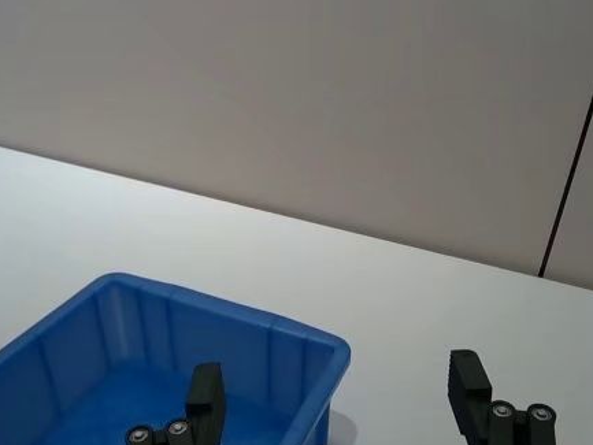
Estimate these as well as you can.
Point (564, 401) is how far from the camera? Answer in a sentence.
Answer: The distance between the camera and point (564, 401) comes out to 14.3 inches.
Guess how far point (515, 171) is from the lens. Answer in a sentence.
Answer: Measured from the camera, point (515, 171) is 18.8 inches away.
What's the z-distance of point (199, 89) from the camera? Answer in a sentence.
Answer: Along the camera's viewing axis, point (199, 89) is 22.8 inches out.
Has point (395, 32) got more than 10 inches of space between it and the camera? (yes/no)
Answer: Yes.
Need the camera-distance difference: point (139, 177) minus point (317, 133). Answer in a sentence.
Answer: Point (139, 177) sits deeper in the scene than point (317, 133), by 4.8 inches.
